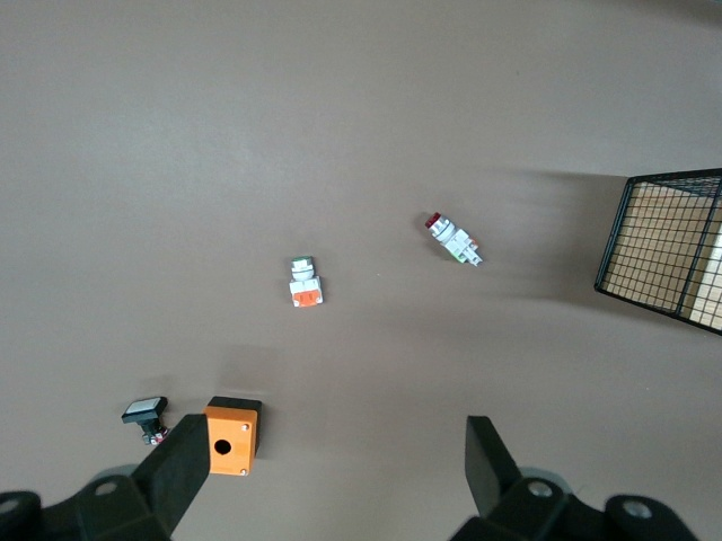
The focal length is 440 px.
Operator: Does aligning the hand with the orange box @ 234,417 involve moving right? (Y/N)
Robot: N
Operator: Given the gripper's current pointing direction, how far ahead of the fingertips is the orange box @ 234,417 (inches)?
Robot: about 15.3 in
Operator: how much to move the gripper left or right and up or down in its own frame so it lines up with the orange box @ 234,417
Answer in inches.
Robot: left 6.3 in / down 6.2 in
